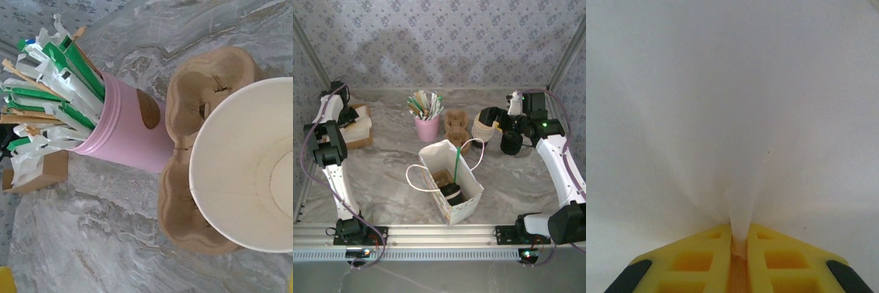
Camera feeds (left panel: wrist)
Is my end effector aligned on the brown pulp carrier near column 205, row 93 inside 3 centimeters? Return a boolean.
False
